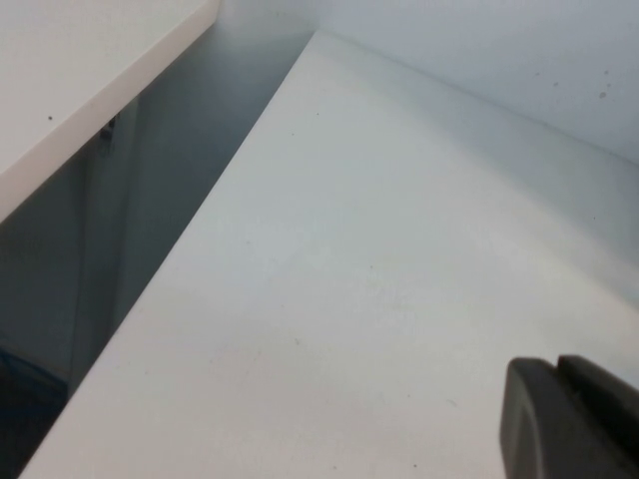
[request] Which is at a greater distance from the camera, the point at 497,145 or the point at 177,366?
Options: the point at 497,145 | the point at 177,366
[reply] the point at 497,145
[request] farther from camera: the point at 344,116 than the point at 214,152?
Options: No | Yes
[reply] No
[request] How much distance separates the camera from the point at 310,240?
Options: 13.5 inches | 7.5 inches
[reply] 13.5 inches
